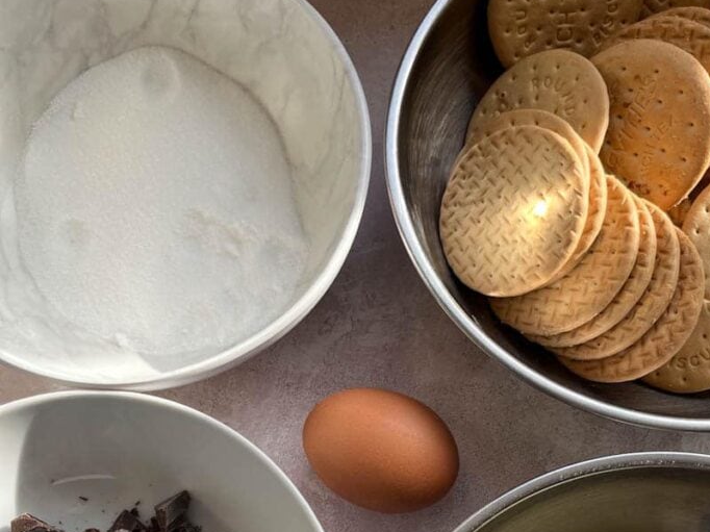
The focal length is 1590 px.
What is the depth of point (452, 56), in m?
0.60
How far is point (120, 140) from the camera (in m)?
0.60
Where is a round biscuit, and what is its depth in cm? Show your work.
Pixel: (514, 211)
Endpoints: (482, 292), (546, 130)
Size in pixels = sqrt((546 - 482)^2 + (292 - 130)^2) = 174 px
Physical size: about 6.3 cm
Depth = focal length * physical size / size in pixels = 1590 * 6.3 / 174 = 57.6 cm
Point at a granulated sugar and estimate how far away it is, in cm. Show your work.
Pixel: (158, 208)
Endpoints: (100, 64), (213, 348)
Size in pixels = sqrt((213 - 100)^2 + (348 - 64)^2) = 306 px
Physical size: about 11.7 cm
Depth = focal length * physical size / size in pixels = 1590 * 11.7 / 306 = 60.8 cm
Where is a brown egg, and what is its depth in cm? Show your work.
Pixel: (381, 450)
Endpoints: (305, 422), (455, 477)
Size in pixels = sqrt((455 - 305)^2 + (477 - 422)^2) = 160 px
Physical size: about 5.9 cm
Depth = focal length * physical size / size in pixels = 1590 * 5.9 / 160 = 58.6 cm
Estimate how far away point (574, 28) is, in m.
0.60
